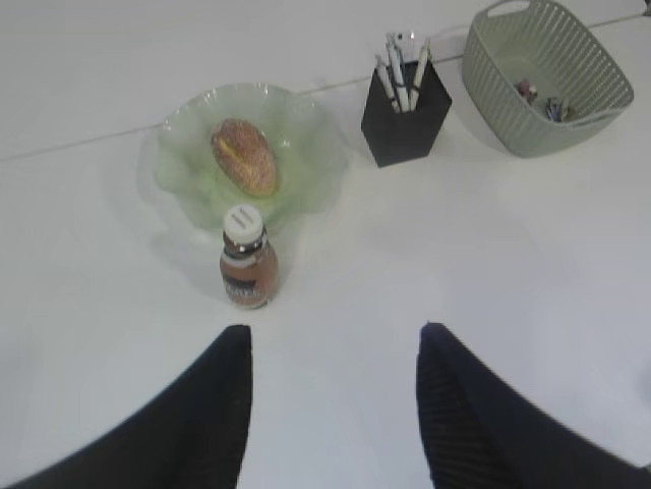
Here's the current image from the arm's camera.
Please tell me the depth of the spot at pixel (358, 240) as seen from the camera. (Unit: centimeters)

The spot at pixel (358, 240) sits about 59.7 centimeters away.

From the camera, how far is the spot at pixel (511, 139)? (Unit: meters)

That's 0.655 meters.

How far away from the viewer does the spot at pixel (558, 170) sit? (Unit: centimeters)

66.8 centimeters from the camera.

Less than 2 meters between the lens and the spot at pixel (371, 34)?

Yes.

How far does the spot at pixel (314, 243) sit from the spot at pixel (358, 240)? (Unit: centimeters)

Straight line: 5.3 centimeters.

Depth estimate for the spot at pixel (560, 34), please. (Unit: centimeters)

Its depth is about 70.8 centimeters.

